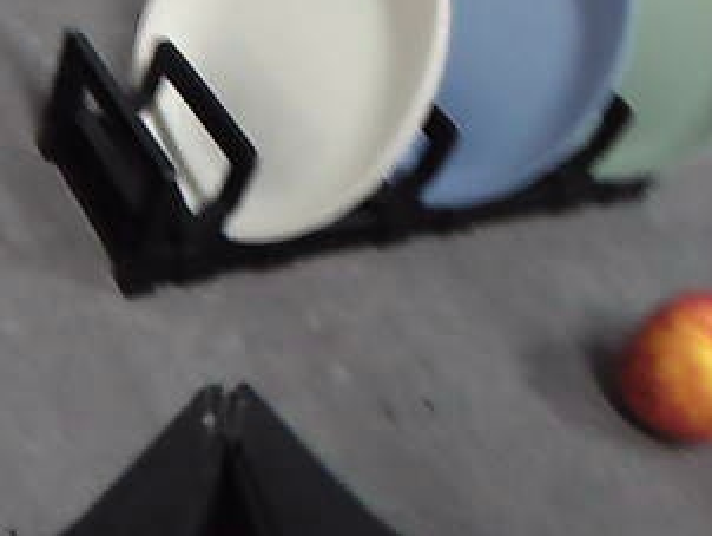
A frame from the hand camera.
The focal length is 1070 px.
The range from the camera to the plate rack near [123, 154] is 53 centimeters.
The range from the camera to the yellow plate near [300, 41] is 56 centimeters.
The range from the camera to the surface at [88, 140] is 53 centimeters.
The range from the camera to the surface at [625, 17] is 57 centimeters.
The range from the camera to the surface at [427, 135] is 61 centimeters.
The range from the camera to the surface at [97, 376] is 47 centimeters.
